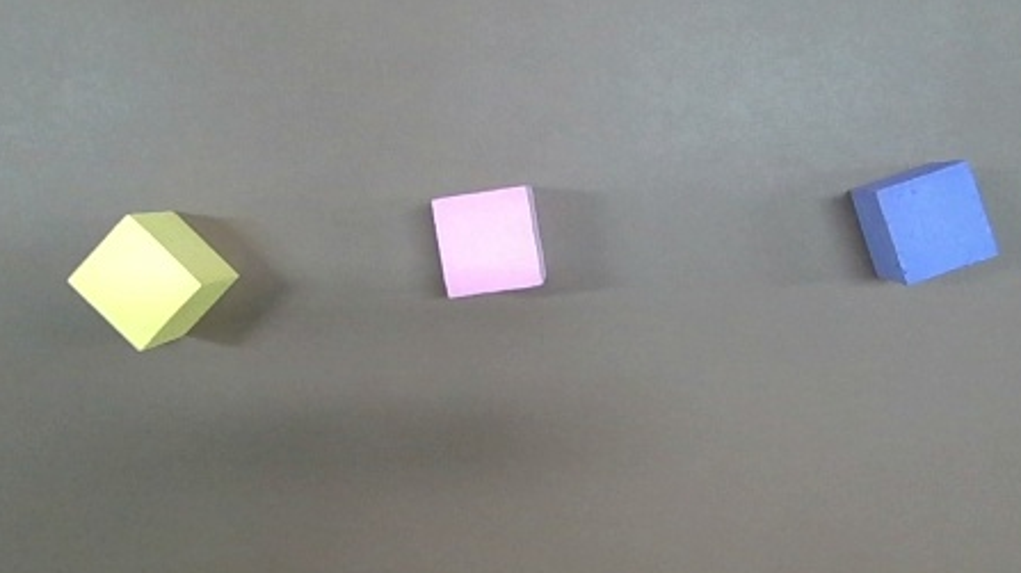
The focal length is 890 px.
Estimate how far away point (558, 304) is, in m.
0.607
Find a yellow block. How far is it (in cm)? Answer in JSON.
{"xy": [151, 279], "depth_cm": 53.8}
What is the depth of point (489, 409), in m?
0.618
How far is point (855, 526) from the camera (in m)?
0.622
